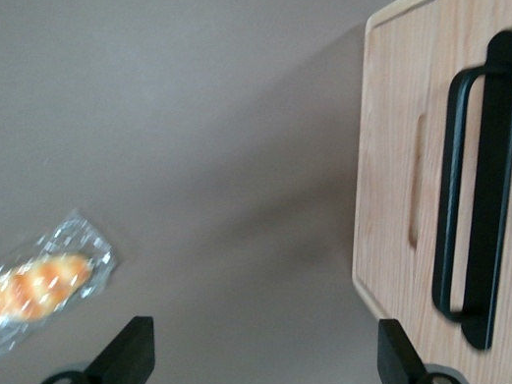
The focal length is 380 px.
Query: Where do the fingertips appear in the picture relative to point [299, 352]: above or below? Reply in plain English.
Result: In the picture, the fingertips are above point [299, 352].
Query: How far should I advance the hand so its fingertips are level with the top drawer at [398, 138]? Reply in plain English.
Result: Along the gripper's pointing direction, the top drawer at [398, 138] lies ahead of the fingertips by 216 mm.
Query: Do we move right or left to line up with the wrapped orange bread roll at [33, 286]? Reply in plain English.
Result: With respect to the fingers, the wrapped orange bread roll at [33, 286] is located on the left.
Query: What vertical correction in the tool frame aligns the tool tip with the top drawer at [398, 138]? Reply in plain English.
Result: In the gripper's frame, the top drawer at [398, 138] sits relative to its pointing line, up or down, at 60 mm up.
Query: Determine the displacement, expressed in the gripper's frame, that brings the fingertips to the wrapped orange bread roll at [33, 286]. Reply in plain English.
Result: The fingertips will meet the wrapped orange bread roll at [33, 286] after a gripper-frame move of 257 mm left, 94 mm down and 223 mm forward.
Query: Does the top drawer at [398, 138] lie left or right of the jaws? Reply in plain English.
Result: In the photo, the top drawer at [398, 138] is found to the right of the gripper.
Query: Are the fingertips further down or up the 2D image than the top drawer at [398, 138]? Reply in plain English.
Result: In the 2D image, the fingertips appear further down.
